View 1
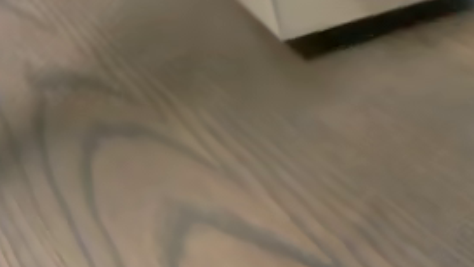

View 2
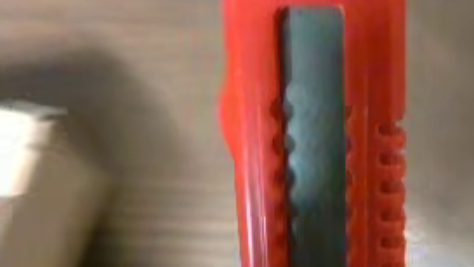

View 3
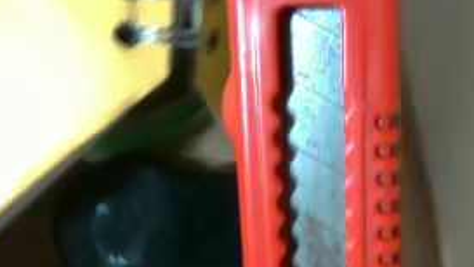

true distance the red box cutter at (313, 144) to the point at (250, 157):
0.8 centimeters.
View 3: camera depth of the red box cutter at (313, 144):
7.1 centimeters.
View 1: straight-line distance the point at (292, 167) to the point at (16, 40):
30.7 centimeters.
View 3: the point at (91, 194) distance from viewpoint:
18.4 centimeters.
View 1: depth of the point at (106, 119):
41.2 centimeters.
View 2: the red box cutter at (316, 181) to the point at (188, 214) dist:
17.4 centimeters.
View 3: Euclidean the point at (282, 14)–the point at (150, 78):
3.8 centimeters.
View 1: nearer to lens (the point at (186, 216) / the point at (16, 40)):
The point at (186, 216).
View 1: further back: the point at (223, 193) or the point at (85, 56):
The point at (85, 56).
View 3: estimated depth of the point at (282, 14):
7.1 centimeters.
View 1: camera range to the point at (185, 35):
48.2 centimeters.
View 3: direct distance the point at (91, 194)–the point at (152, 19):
9.4 centimeters.
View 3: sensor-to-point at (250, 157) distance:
7.2 centimeters.
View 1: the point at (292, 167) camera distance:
33.4 centimeters.
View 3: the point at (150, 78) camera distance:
10.3 centimeters.
